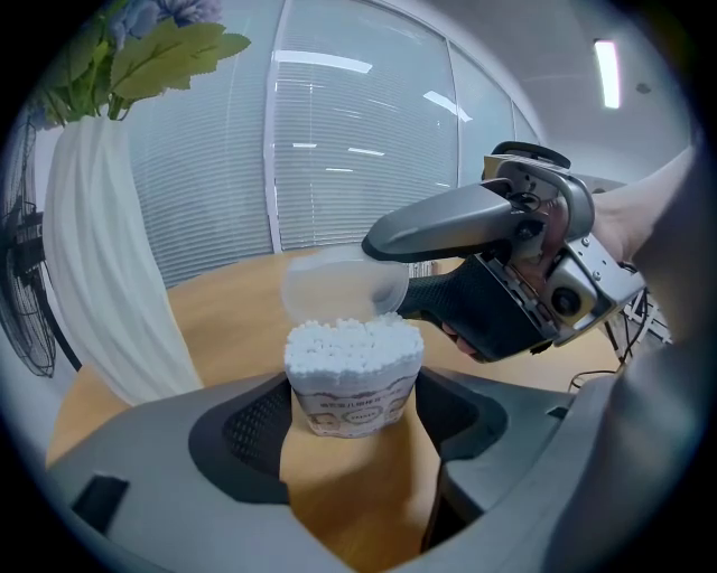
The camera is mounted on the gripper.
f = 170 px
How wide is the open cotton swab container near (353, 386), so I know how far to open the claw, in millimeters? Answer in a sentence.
The estimated width of the open cotton swab container near (353, 386) is 61 millimeters.
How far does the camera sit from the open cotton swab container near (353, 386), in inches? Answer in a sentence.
Seen from the camera, the open cotton swab container near (353, 386) lies at a depth of 2.4 inches.
